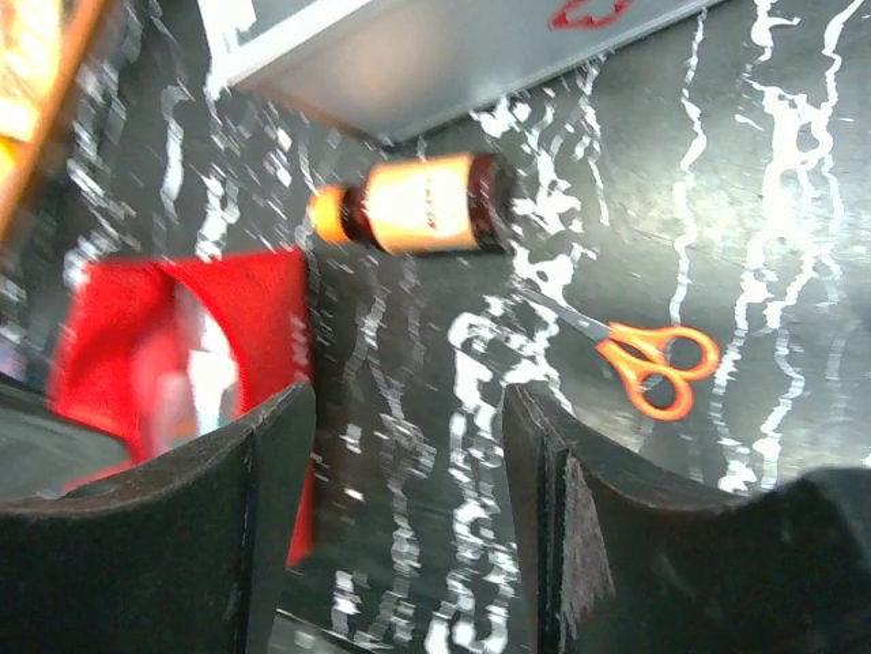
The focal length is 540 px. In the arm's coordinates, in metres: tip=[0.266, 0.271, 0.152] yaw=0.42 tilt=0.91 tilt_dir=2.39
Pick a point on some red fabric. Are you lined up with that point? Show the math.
Red fabric: at (252, 293)
Going straight down, the gripper lands at: (532, 349)
Error right in the image ≈ -0.107 m
Error up in the image ≈ 0.027 m
Image right, in the arm's axes = (cos(yaw), sin(yaw)) = (cos(0.42), sin(0.42)) = (0.913, 0.408)
Image up, in the arm's axes = (-sin(yaw), cos(yaw)) = (-0.408, 0.913)
Move = error right × image right + error up × image up = -0.107 × (0.913, 0.408) + 0.027 × (-0.408, 0.913) = (-0.109, -0.019) m
Target = tip + move = (0.266, 0.271) + (-0.109, -0.019) = (0.157, 0.252) m
Distance to move = √((-0.109)² + (-0.019)²) = 0.111 m
Lined up (within 0.02 m)? 0.111 ≥ 0.02, so no
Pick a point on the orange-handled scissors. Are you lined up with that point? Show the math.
Orange-handled scissors: at (651, 341)
Going straight down, the gripper lands at: (532, 349)
Error right in the image ≈ 0.057 m
Error up in the image ≈ 0.006 m
Image right, in the arm's axes = (cos(yaw), sin(yaw)) = (cos(0.42), sin(0.42)) = (0.913, 0.408)
Image up, in the arm's axes = (-sin(yaw), cos(yaw)) = (-0.408, 0.913)
Move = error right × image right + error up × image up = 0.057 × (0.913, 0.408) + 0.006 × (-0.408, 0.913) = (0.050, 0.029) m
Target = tip + move = (0.266, 0.271) + (0.050, 0.029) = (0.316, 0.300) m
Distance to move = √(0.050² + 0.029²) = 0.058 m
Lined up (within 0.02 m)? 0.058 ≥ 0.02, so no
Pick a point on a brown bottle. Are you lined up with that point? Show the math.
Brown bottle: at (445, 203)
Going straight down, the gripper lands at: (532, 349)
Error right in the image ≈ -0.029 m
Error up in the image ≈ 0.068 m
Image right, in the arm's axes = (cos(yaw), sin(yaw)) = (cos(0.42), sin(0.42)) = (0.913, 0.408)
Image up, in the arm's axes = (-sin(yaw), cos(yaw)) = (-0.408, 0.913)
Move = error right × image right + error up × image up = -0.029 × (0.913, 0.408) + 0.068 × (-0.408, 0.913) = (-0.054, 0.050) m
Target = tip + move = (0.266, 0.271) + (-0.054, 0.050) = (0.212, 0.321) m
Distance to move = √((-0.054)² + 0.050²) = 0.074 m
Lined up (within 0.02 m)? 0.074 ≥ 0.02, so no
